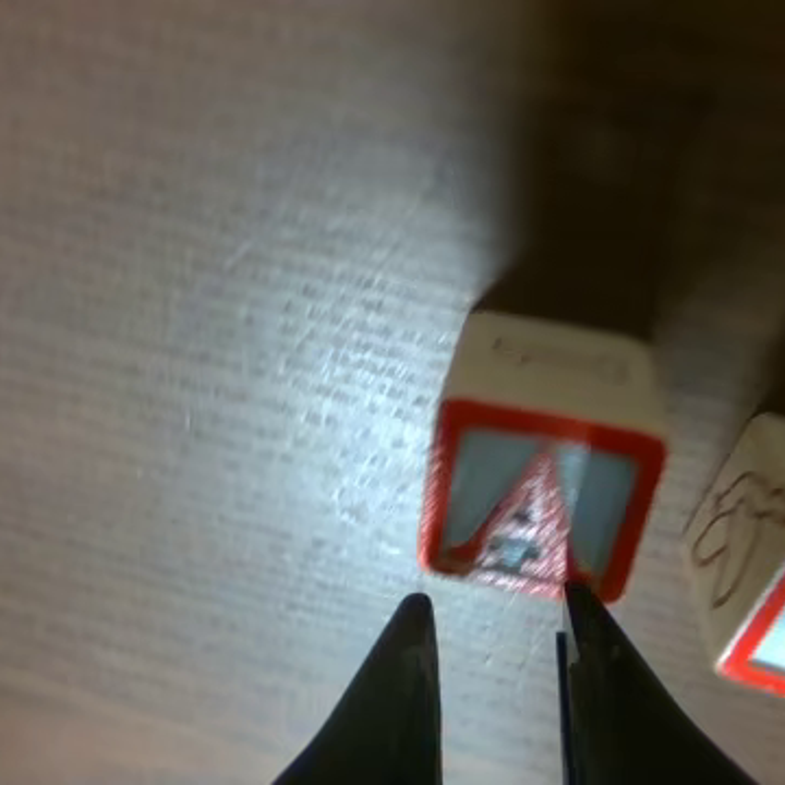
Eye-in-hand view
At full length, the cube seen at <546, 459> measures close to 4cm.
